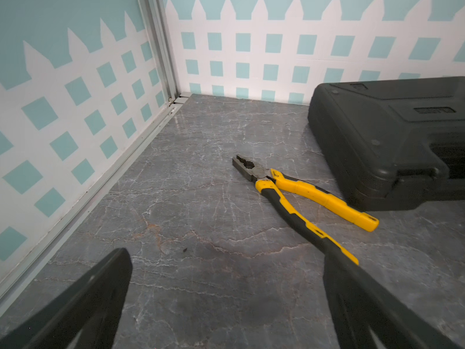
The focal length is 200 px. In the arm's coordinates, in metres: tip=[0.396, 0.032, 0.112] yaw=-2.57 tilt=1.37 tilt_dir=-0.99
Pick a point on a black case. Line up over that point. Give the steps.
Black case: at (396, 135)
Going straight down, the gripper lands at: (227, 337)
Offset right in the picture ≈ 0.178 m
Offset up in the picture ≈ 0.135 m
Picture right, in the arm's axes = (cos(yaw), sin(yaw)) = (cos(-2.57), sin(-2.57)) = (-0.841, -0.541)
Picture up, in the arm's axes = (-sin(yaw), cos(yaw)) = (0.541, -0.841)
Move = offset right · picture right + offset up · picture up = 0.178 · (-0.841, -0.541) + 0.135 · (0.541, -0.841) = (-0.077, -0.210) m
Target = tip + move = (0.396, 0.032) + (-0.077, -0.210) = (0.319, -0.178) m
Length of the move = √((-0.077)² + (-0.210)²) = 0.224 m
Already lined up (within 0.02 m)? 0.224 ≥ 0.02, so no
